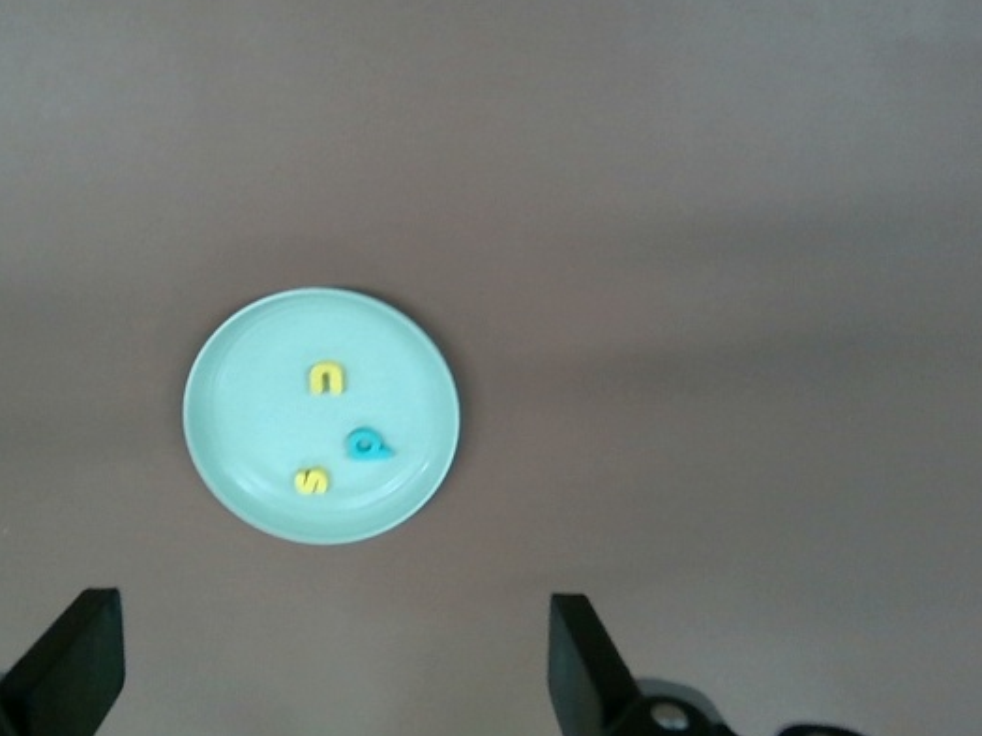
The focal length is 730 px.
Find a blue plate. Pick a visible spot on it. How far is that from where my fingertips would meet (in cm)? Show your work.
Where the fingertips would meet: pixel (342, 609), depth: about 16.4 cm
Blue plate: pixel (321, 416), depth: about 54.3 cm
Forward = object depth - fingertip depth = 54.3 - 16.4 = 37.9 cm
Right of the fingertips: about -4.1 cm
Down from the fingertips: about -0.7 cm
Total distance = sqrt(forward^2 + right^2 + down^2) = sqrt(37.9^2 + (-4.1)^2 + (-0.7)^2) = 38.1 cm
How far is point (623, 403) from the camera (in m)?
0.54
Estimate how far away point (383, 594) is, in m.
0.59
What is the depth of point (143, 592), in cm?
60.0
